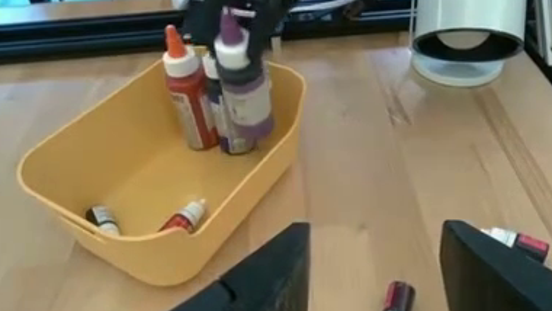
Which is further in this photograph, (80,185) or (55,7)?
(55,7)

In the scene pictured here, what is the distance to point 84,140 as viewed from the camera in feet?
1.287

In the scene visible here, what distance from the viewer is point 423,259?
0.342 m

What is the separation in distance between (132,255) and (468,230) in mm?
255

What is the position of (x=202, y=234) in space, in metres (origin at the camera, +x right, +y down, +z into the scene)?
(-0.049, 0.054, 0.325)

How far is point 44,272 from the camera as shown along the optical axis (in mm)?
371

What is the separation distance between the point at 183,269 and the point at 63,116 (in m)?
0.275

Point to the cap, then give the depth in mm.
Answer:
[231, 53], 345 mm

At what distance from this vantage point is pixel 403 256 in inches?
13.59

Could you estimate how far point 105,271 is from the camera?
366 mm

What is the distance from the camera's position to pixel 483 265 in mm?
78

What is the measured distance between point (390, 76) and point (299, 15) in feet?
0.474

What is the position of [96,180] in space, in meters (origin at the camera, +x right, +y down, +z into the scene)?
(-0.149, 0.021, 0.408)

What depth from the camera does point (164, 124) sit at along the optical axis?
0.460 m

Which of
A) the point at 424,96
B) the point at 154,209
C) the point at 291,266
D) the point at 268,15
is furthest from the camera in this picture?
the point at 424,96

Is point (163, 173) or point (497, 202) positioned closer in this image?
point (497, 202)

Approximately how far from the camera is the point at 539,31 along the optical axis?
1.709 ft

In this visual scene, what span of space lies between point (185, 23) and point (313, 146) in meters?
0.262
